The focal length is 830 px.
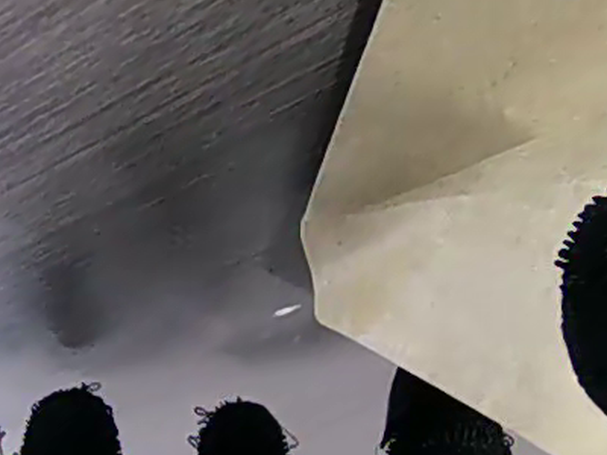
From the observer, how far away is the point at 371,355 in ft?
0.65

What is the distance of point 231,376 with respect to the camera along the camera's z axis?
0.19 metres

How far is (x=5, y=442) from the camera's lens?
0.19 meters

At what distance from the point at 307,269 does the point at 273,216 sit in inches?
0.84

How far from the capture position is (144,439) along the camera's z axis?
21.1cm

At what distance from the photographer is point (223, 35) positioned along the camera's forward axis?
0.318ft

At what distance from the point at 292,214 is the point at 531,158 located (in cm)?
3.9

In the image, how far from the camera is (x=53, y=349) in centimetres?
15.8

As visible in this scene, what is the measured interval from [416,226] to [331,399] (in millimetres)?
90

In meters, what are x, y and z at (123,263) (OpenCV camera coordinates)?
(-0.030, 0.006, 0.137)

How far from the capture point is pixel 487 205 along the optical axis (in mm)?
140

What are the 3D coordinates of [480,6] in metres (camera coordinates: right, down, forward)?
(0.021, -0.027, 0.103)

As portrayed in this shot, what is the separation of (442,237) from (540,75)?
0.116ft

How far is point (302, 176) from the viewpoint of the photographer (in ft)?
0.41

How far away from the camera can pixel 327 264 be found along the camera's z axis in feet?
0.46

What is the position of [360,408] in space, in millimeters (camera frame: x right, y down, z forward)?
(15, 50, 229)
